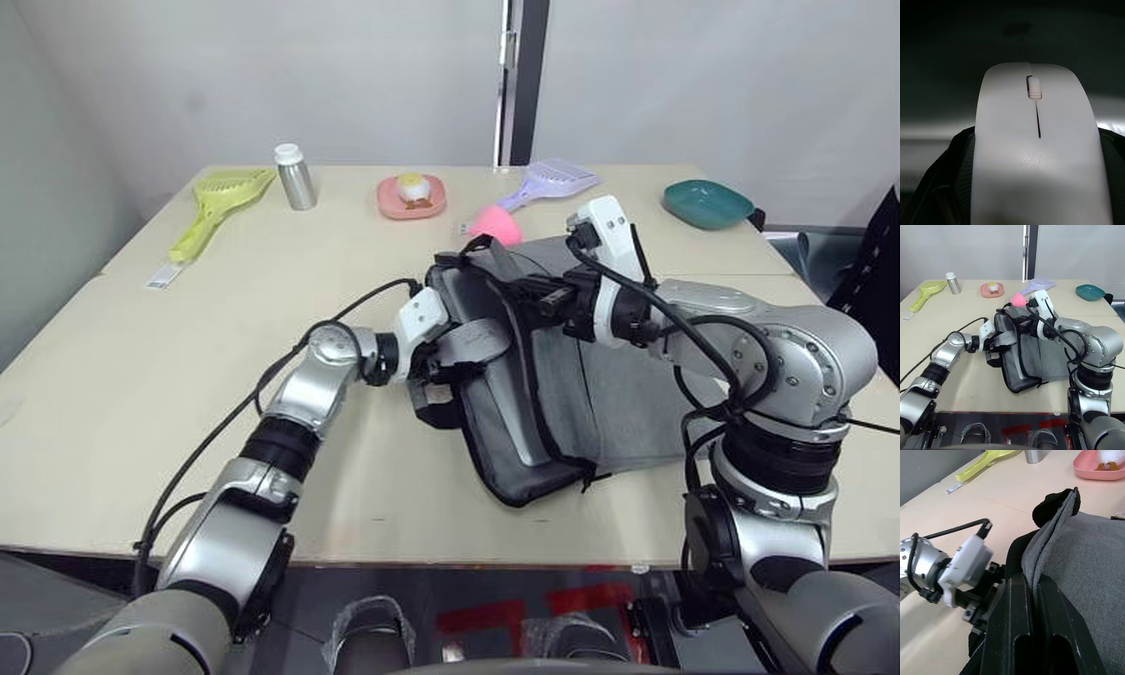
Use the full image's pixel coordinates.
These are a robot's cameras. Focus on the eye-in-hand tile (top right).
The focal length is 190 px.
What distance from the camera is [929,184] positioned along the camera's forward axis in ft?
0.205

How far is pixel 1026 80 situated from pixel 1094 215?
2.56 inches

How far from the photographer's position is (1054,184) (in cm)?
7.0

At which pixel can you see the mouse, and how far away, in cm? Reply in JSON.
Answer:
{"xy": [1037, 150], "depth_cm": 7.5}

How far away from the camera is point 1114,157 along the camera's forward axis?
71 millimetres

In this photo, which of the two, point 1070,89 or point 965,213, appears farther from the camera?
point 1070,89

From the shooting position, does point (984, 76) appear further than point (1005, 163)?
Yes

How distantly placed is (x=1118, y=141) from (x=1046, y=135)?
0.100ft

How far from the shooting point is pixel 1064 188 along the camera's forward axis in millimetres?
69

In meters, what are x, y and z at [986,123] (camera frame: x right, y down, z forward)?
(-0.011, 0.005, 0.082)

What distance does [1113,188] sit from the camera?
71 millimetres

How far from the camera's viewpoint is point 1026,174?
71 mm

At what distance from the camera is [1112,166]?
7.3 cm

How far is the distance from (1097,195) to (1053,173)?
19mm

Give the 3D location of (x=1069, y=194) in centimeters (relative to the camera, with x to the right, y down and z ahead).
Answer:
(2.1, 3.1, 6.8)

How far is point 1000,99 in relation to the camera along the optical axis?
8.8 centimetres

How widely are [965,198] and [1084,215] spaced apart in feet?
0.142

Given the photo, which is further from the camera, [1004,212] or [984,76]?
[984,76]
